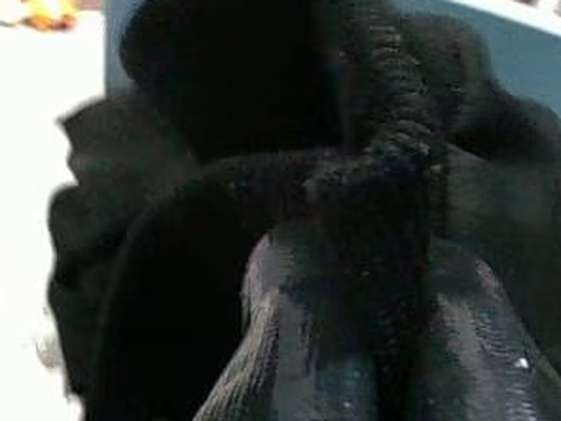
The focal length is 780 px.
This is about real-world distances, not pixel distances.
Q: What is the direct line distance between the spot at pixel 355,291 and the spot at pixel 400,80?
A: 2.2 cm.
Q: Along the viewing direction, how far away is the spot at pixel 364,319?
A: 6.8 cm.
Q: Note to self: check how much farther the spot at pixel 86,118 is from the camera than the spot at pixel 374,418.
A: 24.0 cm.
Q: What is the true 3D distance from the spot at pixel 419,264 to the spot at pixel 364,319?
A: 0.7 cm.
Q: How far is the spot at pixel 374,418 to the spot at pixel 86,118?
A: 25.9 cm.
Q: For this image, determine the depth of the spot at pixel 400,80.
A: 7.7 cm.
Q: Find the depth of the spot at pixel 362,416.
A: 6.0 cm.
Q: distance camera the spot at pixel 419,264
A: 6.9 cm.
